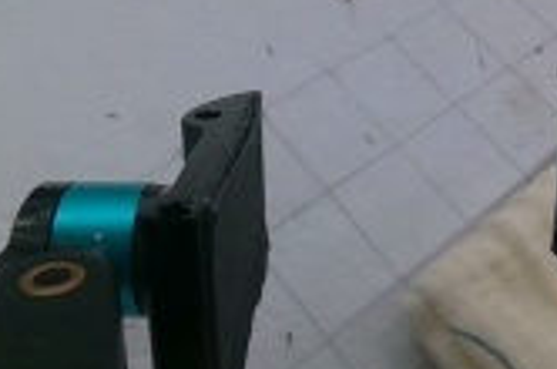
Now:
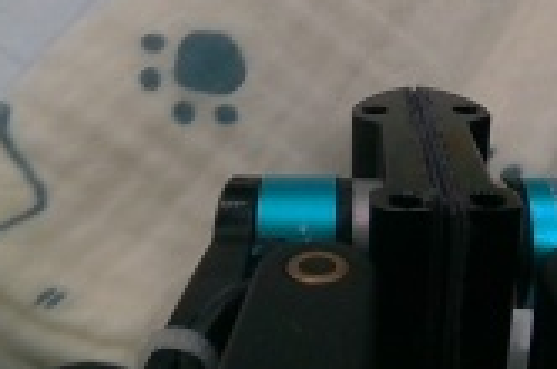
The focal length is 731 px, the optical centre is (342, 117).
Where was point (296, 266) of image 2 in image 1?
on the gripper
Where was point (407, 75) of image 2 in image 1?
out of view
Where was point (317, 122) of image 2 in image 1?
out of view
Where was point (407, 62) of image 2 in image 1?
out of view
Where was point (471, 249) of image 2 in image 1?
on the gripper
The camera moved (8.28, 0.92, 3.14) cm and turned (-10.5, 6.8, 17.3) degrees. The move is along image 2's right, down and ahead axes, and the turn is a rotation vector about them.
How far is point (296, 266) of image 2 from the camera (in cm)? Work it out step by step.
Same point in image 1: it moves with the camera, so can't triangulate
Depth by eye: about 7.0 cm
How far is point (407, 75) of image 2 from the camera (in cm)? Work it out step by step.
Same point in image 1: out of view, so can't triangulate
Depth by eye: about 11.7 cm
